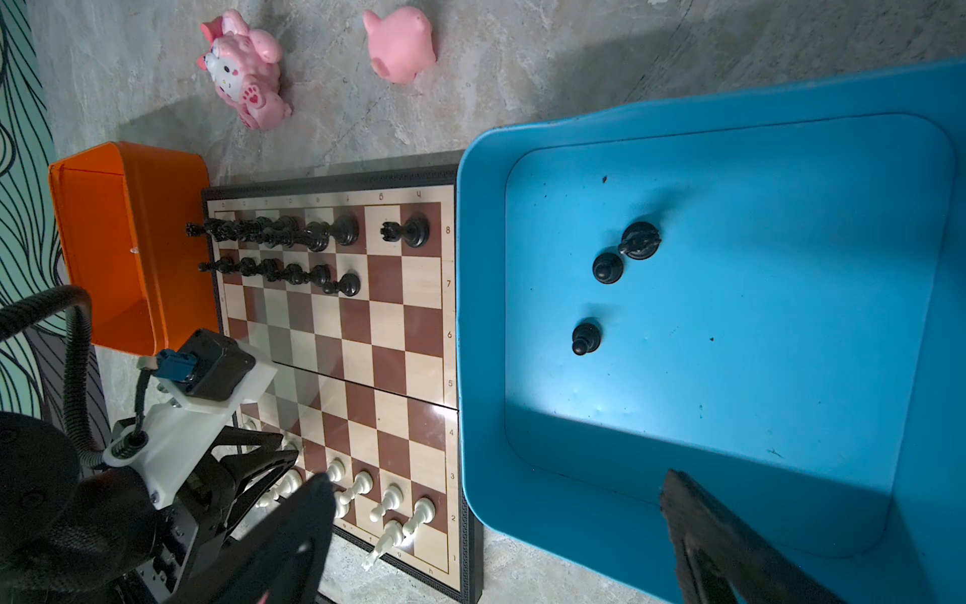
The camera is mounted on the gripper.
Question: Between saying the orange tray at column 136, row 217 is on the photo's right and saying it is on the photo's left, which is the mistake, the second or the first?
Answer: the first

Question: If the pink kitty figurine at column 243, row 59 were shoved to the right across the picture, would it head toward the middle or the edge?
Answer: the middle

